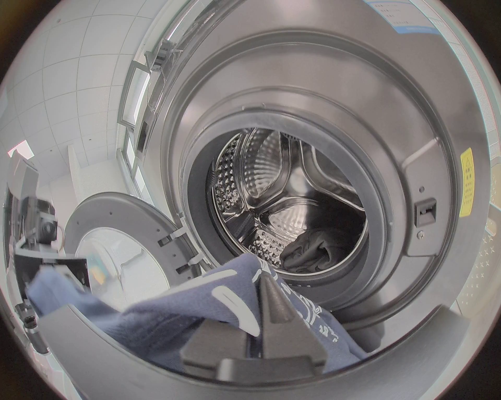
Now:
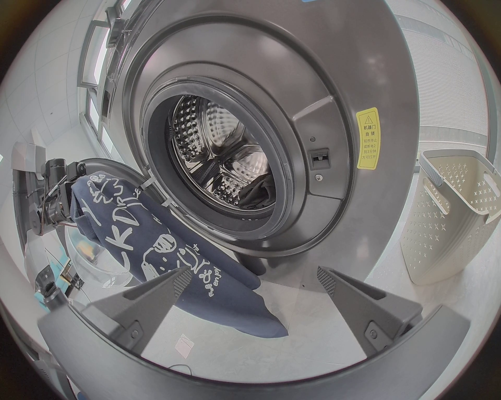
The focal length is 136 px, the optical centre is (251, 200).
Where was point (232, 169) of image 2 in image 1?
[268, 222]
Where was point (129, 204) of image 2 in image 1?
moved
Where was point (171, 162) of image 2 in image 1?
[208, 211]
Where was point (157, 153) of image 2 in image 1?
[195, 200]
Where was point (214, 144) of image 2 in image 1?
[250, 196]
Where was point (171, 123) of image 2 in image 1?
[214, 168]
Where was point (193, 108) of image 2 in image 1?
[232, 156]
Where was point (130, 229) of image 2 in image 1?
moved
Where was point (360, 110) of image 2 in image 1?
moved
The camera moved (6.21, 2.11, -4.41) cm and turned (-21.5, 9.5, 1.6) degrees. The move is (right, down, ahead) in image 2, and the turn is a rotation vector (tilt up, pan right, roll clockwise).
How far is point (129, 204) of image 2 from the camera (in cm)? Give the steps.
In image 1: it moved, so can't triangulate
Depth ≈ 15.9 cm
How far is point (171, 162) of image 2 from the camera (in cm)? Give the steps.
In image 1: (208, 211)
Lens distortion: too large to triangulate
Depth ≈ 32.0 cm
